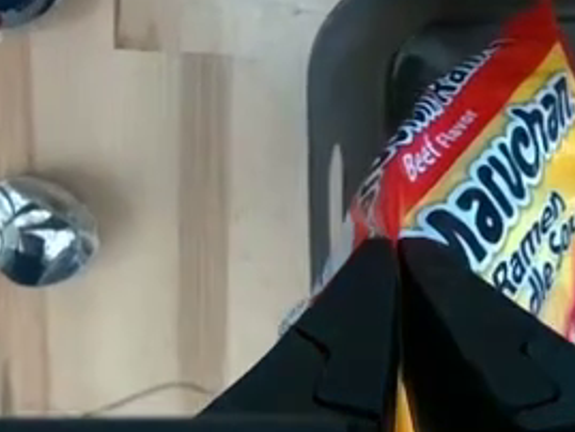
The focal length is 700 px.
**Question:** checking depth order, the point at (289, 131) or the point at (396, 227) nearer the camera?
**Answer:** the point at (396, 227)

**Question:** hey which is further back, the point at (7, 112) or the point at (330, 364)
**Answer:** the point at (7, 112)

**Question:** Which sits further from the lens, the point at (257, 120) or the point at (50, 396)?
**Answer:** the point at (50, 396)

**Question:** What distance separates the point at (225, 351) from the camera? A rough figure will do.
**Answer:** 267 mm

